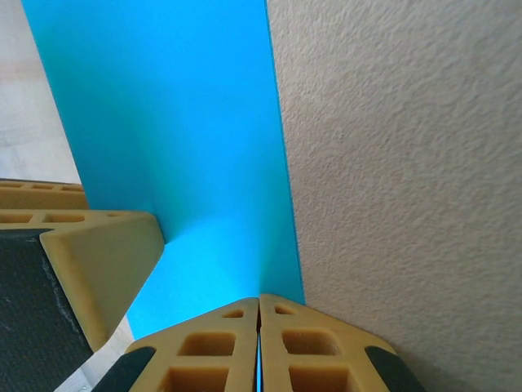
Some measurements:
The three-part move needed to put the fingertips on the teal paper sheet at column 179, row 122 is 0.9 inches left, 2.0 inches up and 0.8 inches forward.
